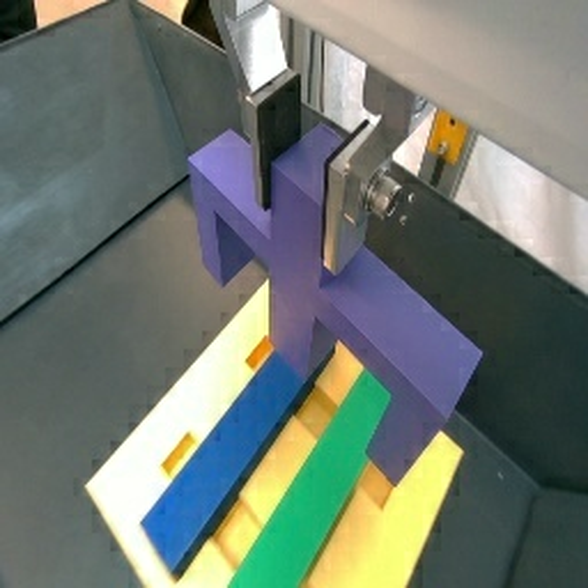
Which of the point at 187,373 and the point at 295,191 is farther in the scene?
the point at 187,373

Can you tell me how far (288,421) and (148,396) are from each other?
0.543 ft

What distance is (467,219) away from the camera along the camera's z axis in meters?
0.317

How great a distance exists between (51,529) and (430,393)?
35.5 centimetres

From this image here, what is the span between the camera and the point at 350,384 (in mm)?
342

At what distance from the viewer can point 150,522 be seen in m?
0.256

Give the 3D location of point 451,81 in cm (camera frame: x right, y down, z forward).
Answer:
(3.1, -3.0, 6.7)

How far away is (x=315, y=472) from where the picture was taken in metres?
0.277

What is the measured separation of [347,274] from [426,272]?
0.233 metres

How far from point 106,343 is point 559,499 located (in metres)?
0.481

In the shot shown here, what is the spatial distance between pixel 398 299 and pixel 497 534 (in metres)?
0.286

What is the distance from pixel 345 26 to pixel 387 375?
103 mm

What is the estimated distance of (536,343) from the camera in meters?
0.314

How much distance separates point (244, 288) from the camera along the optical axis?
45.6 cm

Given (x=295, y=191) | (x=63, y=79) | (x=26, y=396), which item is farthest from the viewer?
(x=63, y=79)

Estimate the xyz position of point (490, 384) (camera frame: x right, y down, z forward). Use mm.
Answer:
(203, 68, 355)

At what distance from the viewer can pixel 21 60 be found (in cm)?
44.3

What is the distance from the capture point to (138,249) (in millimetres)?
482

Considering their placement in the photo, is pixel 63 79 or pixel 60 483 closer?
pixel 60 483

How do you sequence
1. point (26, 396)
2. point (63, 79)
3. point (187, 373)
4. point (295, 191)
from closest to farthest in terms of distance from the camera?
point (295, 191)
point (187, 373)
point (26, 396)
point (63, 79)

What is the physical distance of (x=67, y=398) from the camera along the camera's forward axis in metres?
0.383

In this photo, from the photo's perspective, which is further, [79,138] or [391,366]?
[79,138]

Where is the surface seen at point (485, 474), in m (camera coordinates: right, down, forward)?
(0.200, 0.137, 0.359)
